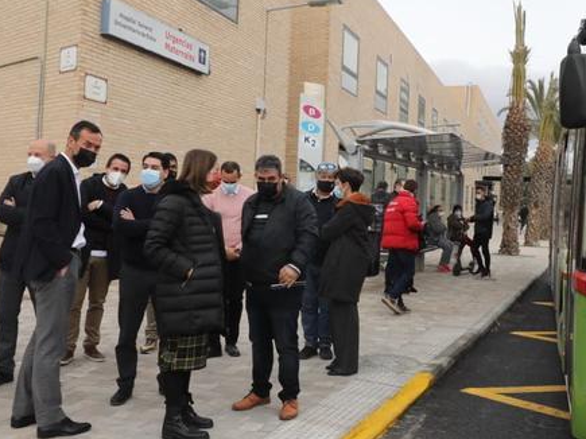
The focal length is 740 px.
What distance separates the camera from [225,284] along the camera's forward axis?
22.2 ft

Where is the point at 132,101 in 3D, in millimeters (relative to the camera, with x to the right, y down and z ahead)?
(-2643, -2016, 13168)

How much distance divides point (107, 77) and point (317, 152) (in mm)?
8515

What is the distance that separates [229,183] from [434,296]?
5927 millimetres

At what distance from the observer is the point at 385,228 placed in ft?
33.9

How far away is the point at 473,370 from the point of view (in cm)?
715

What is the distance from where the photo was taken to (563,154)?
8.90m

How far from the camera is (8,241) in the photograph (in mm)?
6089

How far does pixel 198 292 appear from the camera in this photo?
182 inches

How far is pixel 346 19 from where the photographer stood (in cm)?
2445

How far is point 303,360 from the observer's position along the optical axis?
7.29 meters

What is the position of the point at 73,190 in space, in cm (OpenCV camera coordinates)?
(-131, -18, 481)

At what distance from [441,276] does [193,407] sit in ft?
35.4

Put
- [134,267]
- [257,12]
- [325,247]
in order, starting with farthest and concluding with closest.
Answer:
[257,12] > [325,247] > [134,267]

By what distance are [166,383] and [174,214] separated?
3.37ft

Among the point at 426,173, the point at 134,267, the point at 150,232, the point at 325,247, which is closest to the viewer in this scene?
the point at 150,232

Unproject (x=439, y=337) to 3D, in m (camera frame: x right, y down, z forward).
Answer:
(1.69, 1.34, 8.26)

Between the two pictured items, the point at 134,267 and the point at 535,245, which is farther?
the point at 535,245

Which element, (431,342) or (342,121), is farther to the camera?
(342,121)

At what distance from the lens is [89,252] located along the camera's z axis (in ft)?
22.2

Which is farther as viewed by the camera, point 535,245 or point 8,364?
point 535,245

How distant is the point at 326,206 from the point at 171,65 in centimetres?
781

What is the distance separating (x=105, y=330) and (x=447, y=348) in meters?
3.69
